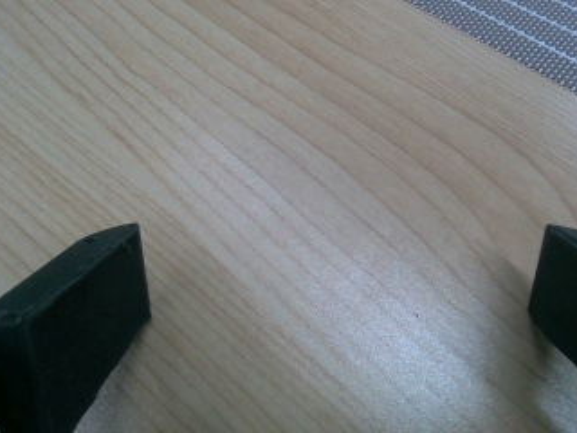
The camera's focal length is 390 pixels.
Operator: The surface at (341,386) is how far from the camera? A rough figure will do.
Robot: 9 cm.
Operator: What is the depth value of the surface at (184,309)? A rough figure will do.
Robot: 10 cm.
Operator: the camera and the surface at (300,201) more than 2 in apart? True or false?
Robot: True.
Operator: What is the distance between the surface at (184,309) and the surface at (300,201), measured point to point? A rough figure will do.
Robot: 4 cm.
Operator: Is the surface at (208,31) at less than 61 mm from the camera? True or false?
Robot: False.
